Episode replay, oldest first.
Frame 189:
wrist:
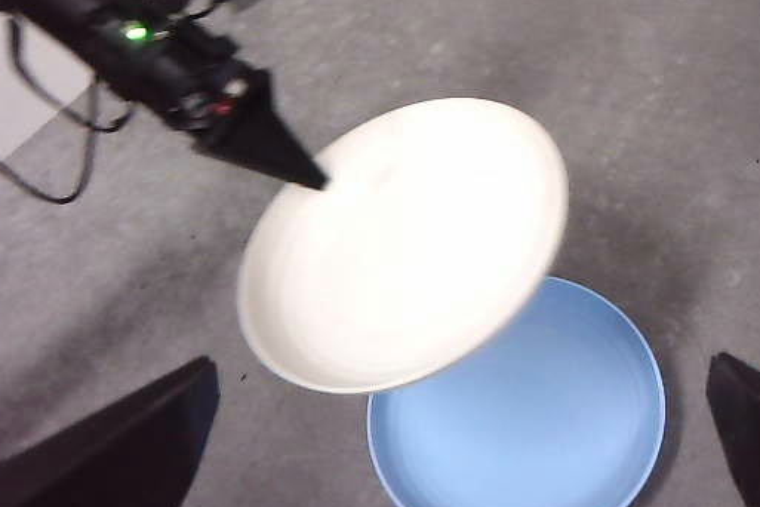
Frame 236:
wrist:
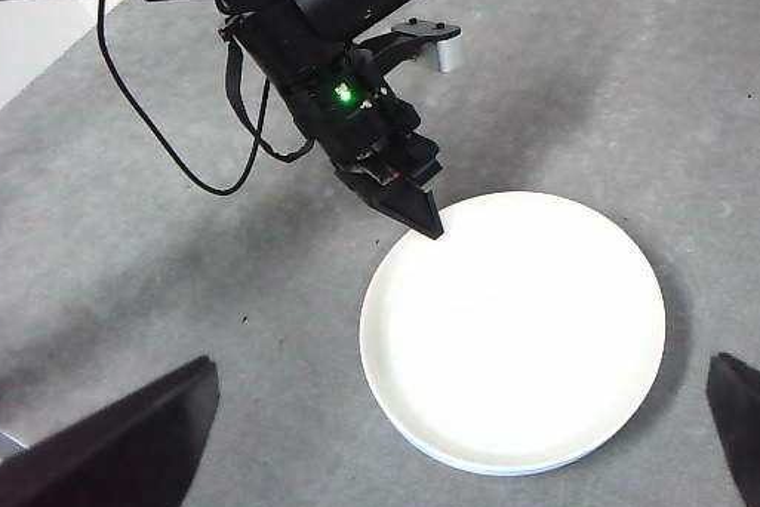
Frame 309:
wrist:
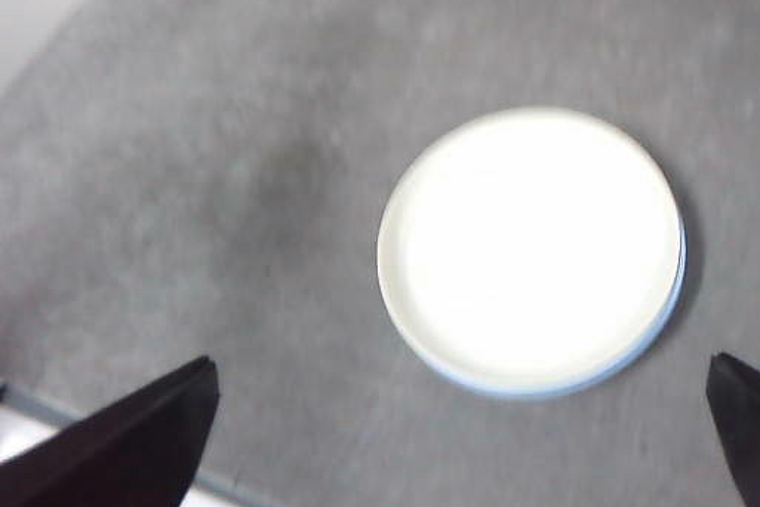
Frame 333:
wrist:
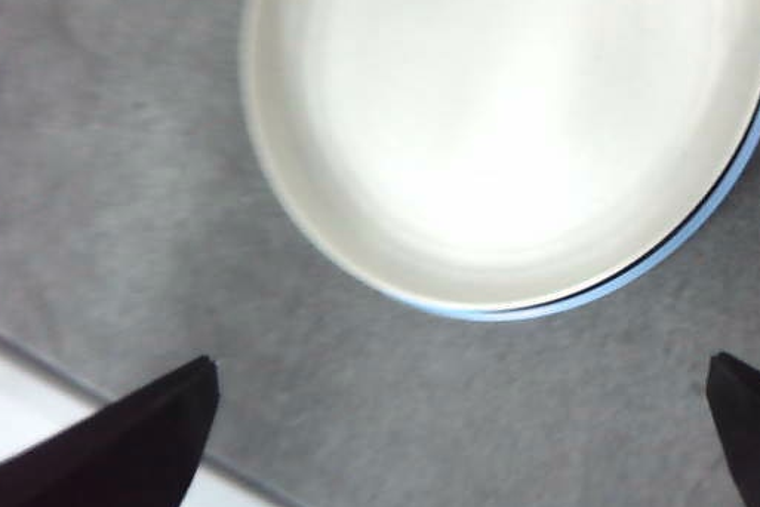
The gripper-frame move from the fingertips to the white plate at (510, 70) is 0.7 in right, 1.1 in up and 6.7 in forward.
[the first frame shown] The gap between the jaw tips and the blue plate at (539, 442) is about 13.7 in.
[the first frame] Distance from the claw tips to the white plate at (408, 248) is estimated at 10.2 in.
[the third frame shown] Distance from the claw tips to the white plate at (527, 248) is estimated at 13.9 in.
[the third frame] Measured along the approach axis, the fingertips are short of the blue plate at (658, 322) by 9.8 in.
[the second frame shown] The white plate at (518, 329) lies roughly 14.2 in from the fingertips.
